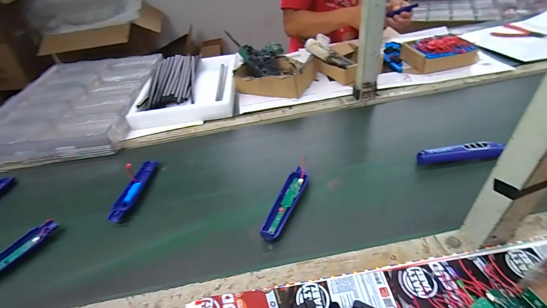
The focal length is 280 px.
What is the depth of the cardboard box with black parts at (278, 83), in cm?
85.6
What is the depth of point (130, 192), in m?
0.575
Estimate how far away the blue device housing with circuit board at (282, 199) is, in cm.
50.9
